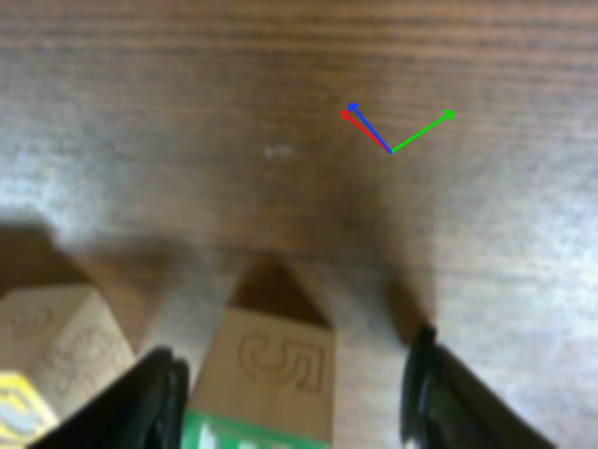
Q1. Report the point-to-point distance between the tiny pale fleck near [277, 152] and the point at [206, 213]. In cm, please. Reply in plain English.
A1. Looks like 2.3 centimeters.

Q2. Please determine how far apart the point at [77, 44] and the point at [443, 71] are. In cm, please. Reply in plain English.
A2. They're about 6.8 centimeters apart.

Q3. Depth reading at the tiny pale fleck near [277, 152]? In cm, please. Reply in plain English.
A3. It's about 8.2 centimeters away.

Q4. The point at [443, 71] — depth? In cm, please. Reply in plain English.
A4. Close to 7.1 centimeters.

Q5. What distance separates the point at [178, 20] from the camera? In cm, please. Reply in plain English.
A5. The camera is 7.1 centimeters from the point at [178, 20].

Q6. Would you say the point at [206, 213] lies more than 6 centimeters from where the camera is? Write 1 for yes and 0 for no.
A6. 1

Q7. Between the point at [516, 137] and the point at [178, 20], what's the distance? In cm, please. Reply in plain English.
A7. About 6.5 centimeters apart.

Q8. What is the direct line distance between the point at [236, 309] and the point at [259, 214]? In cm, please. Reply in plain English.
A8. About 2.9 centimeters apart.

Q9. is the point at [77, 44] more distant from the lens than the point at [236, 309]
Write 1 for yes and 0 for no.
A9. 0

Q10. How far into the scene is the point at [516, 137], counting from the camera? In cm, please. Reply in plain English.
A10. Somewhere near 7.6 centimeters.

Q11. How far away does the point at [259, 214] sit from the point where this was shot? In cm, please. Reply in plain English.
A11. Maybe 9.0 centimeters.

